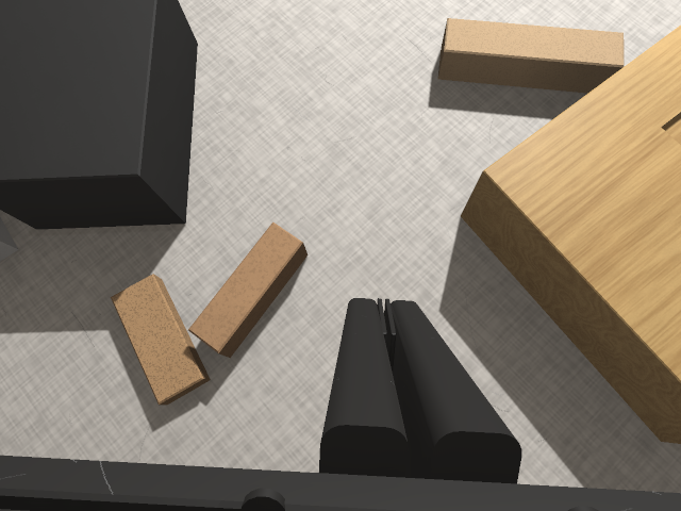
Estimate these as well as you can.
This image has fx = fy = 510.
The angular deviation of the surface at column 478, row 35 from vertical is 90°.
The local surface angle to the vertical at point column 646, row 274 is 90°.
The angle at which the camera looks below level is 73°.
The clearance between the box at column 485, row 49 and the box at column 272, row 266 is 4.9 inches.
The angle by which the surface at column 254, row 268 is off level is 0°.
